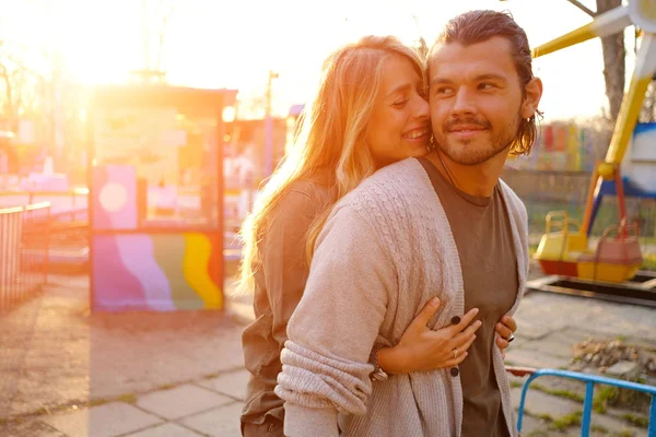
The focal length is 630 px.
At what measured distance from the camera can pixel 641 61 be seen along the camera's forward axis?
7.55 m

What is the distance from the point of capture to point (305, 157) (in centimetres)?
200

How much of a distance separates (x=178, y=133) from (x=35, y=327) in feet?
8.35

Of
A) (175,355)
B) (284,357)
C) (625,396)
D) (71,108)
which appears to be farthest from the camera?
(71,108)

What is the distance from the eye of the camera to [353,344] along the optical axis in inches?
56.2

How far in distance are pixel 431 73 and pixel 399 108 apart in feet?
0.96

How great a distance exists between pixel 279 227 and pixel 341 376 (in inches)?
21.8

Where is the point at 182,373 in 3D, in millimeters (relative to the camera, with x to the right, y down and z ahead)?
(-1187, 1259, 5156)

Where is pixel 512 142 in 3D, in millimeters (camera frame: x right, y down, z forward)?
(535, -221, 1840)

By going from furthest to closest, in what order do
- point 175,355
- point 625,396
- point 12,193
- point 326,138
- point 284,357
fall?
point 12,193 → point 175,355 → point 625,396 → point 326,138 → point 284,357

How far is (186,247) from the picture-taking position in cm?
710

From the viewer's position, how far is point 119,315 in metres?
6.91

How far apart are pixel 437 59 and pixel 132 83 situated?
5.88 metres

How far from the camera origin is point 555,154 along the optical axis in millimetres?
20672

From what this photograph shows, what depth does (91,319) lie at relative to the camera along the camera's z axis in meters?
6.72

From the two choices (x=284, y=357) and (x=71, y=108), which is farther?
(x=71, y=108)

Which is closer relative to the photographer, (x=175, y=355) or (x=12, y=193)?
(x=175, y=355)

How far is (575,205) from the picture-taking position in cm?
1845

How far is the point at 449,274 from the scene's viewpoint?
1.54 meters

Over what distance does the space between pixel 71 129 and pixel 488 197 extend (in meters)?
22.9

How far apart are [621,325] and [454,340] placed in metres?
6.20

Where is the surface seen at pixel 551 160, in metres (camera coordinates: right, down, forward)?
(7.18, -1.88, 20.34)
